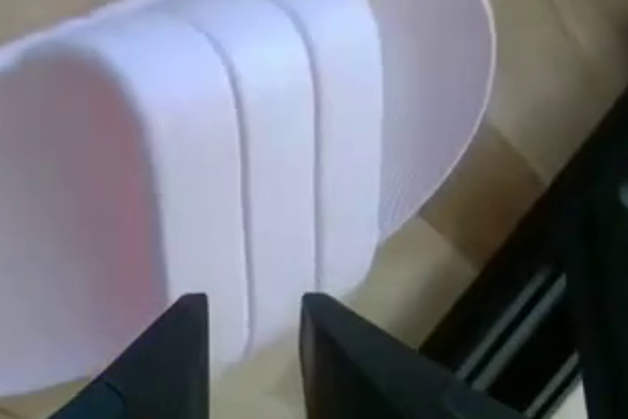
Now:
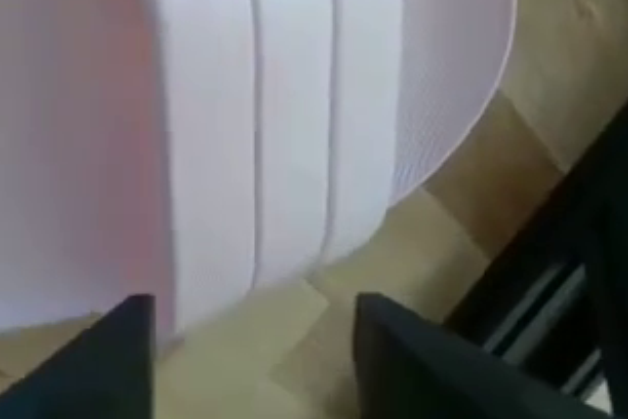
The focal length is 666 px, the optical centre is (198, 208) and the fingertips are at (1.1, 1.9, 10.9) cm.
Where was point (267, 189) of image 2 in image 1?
[257, 261]
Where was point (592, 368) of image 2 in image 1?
[571, 370]
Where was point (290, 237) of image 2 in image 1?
[281, 301]
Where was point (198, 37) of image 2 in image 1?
[183, 136]
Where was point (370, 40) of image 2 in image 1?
[352, 113]
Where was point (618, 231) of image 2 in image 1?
[601, 236]
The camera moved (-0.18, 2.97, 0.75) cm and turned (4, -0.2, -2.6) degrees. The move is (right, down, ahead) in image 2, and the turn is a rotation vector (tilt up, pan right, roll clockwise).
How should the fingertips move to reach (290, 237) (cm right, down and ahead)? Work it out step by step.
Same point in image 1: (281, 301)
Lens distortion: small
Without the rotation = (281, 301) rotated by (-4, 0.2, 2.6) degrees = (279, 353)
Parallax in y = 353 − 237 = 116 px
Pixels from centre = 353 − 208 = 145 px
Depth = (focal length × move down − pixels from centre × move ahead) ÷ parallax = (666 × 2.97 − 145 × 0.75) ÷ 116 = (1978.02 − 108.75) ÷ 116 = 1869.27 ÷ 116 = 16.1 cm
Right of the camera = (x − centre x) × depth ÷ focal length = (290 − 198) × 16.1 ÷ 666 = 2.2 cm
Down from the camera = (y − centre y) × depth ÷ focal length = (237 − 208) × 16.1 ÷ 666 = 0.7 cm
From the fingertips = (right, down, depth) − fingertips = (2.2, 0.7, 16.1) − (1.1, 1.9, 10.9) = (1.1, -1.2, 5.2) cm
Between the fingers? no
